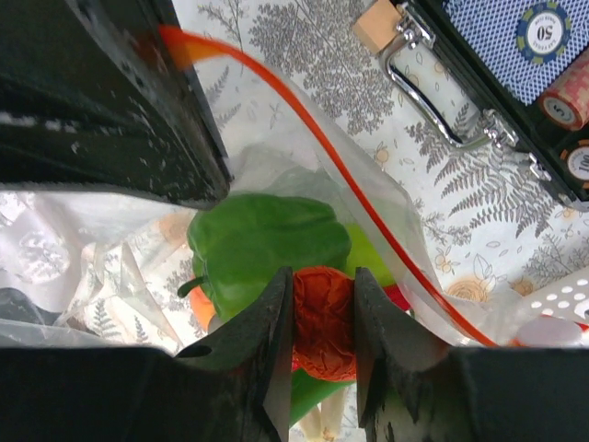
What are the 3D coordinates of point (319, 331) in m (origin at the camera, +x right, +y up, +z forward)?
(0.008, -0.035, 0.126)

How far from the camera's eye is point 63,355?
35mm

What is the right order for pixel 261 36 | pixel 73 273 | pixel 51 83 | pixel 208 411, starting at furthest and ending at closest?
pixel 73 273 > pixel 261 36 > pixel 51 83 > pixel 208 411

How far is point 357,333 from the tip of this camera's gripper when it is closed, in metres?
0.035

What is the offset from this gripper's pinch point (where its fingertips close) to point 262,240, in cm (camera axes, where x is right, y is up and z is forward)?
(-2.6, 1.1, 4.1)

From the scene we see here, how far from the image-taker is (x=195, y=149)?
0.320ft

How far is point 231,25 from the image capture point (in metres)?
0.286

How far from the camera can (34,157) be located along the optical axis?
0.306 ft

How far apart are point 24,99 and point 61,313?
30.8 centimetres

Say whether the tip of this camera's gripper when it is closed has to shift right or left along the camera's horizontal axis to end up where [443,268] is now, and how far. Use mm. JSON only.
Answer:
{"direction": "right", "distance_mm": 119}

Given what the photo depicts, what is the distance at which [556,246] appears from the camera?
0.337m

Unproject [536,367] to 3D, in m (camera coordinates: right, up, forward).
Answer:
(0.020, -0.012, 0.031)

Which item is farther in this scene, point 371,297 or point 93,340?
point 93,340

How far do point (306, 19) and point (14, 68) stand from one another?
24.9 centimetres

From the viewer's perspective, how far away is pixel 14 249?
32.1cm

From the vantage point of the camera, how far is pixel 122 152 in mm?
97

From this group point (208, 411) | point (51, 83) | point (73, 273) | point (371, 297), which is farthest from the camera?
point (73, 273)

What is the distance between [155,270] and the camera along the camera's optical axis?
330mm

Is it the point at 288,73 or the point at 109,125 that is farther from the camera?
the point at 288,73

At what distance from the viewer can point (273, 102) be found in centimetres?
30.0

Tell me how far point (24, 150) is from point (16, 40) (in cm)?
3.0

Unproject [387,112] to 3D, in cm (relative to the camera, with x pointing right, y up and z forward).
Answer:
(7.3, 8.4, 30.4)

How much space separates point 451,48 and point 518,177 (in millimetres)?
131

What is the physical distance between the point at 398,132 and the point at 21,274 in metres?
0.316

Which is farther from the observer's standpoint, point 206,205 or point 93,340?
point 93,340

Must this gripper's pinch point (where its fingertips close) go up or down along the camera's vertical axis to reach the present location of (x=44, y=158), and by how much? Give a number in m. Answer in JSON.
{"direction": "up", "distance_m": 0.034}

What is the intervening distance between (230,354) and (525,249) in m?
0.343
